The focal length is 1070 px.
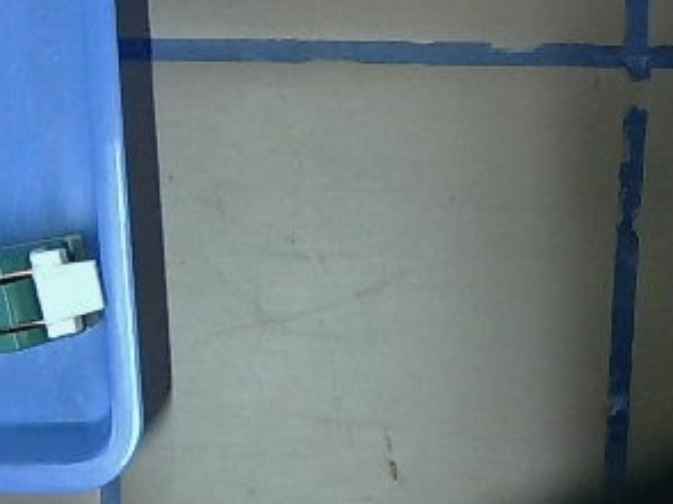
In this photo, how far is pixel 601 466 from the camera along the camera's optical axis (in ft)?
1.582

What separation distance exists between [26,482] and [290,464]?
12.2cm

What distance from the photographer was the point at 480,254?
1.540ft

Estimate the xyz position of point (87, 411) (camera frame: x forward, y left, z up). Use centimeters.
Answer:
(50.8, 11.7, -7.5)

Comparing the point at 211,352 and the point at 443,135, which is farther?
the point at 211,352

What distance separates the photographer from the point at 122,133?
1.515ft

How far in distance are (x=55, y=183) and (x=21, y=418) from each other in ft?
0.380

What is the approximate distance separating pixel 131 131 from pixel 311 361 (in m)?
0.132

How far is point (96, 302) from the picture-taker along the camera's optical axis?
468 millimetres

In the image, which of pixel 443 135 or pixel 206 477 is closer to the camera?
pixel 443 135

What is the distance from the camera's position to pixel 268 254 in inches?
19.06

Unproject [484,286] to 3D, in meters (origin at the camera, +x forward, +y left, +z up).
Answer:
(0.472, -0.066, -0.015)

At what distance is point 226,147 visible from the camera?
18.72 inches

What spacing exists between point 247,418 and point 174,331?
53mm

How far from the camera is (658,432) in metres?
0.474

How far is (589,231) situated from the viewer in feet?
1.503

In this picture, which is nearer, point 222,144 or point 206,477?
point 222,144

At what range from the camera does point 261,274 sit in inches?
19.17

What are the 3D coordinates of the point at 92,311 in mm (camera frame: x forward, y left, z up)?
(475, 108, -26)

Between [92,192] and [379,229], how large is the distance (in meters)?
0.132

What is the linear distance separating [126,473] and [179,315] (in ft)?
0.279
